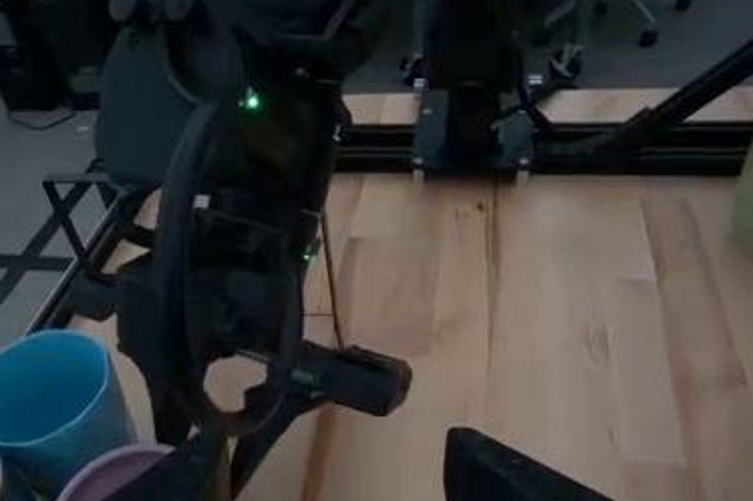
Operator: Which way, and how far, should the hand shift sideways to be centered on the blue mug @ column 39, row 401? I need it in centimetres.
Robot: left: 17.1
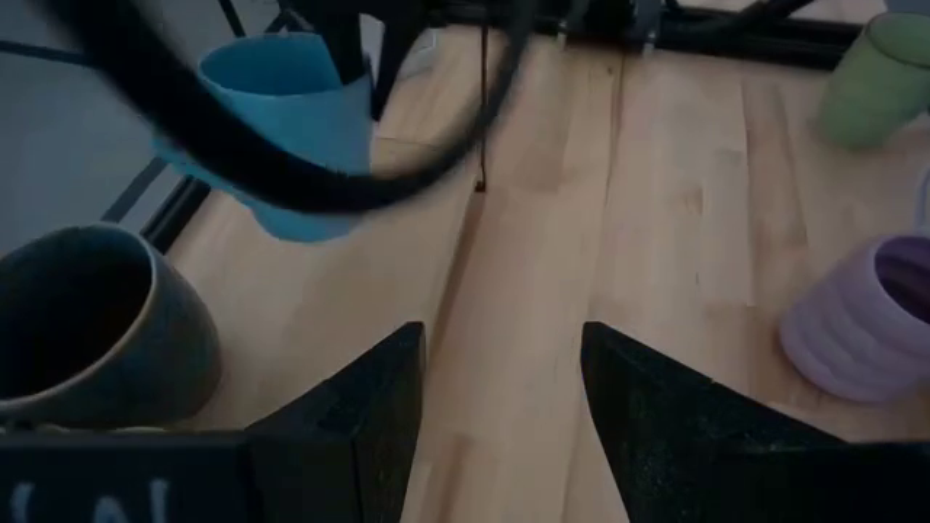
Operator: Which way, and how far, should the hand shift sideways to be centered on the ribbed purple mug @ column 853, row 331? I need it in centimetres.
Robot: right: 24.1
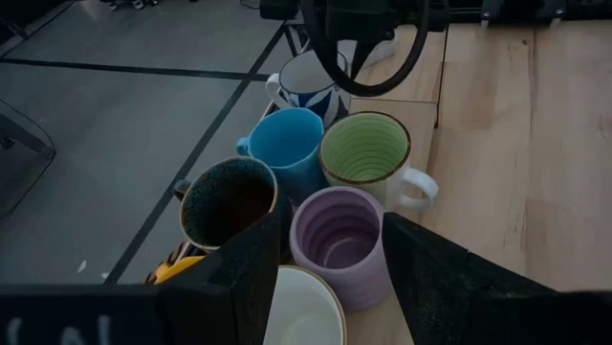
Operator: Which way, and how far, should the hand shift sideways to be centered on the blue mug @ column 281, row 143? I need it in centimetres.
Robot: left: 4.3
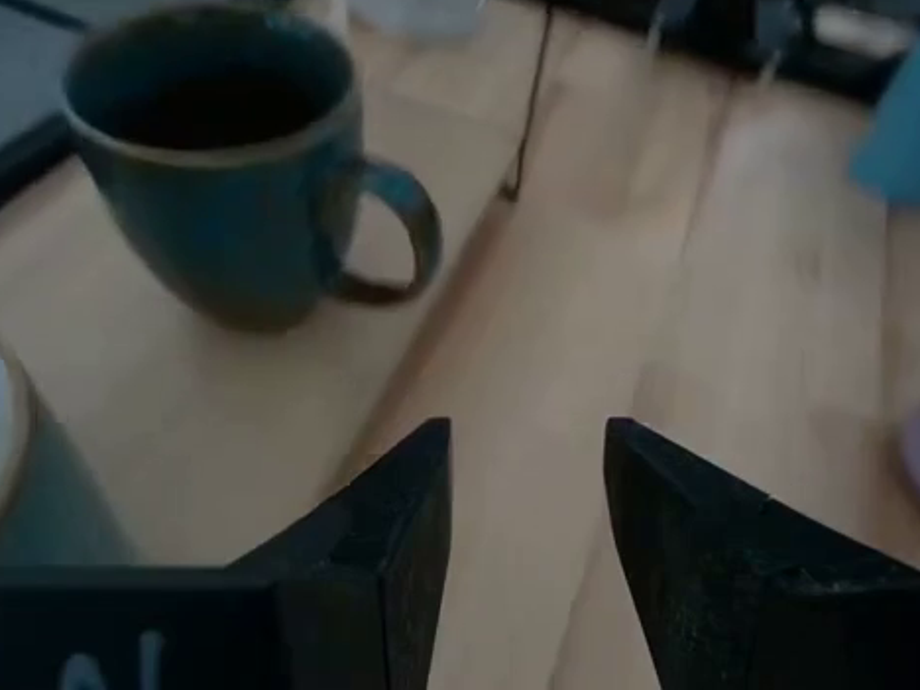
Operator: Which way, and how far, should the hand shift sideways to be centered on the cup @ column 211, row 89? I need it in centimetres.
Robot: left: 11.9
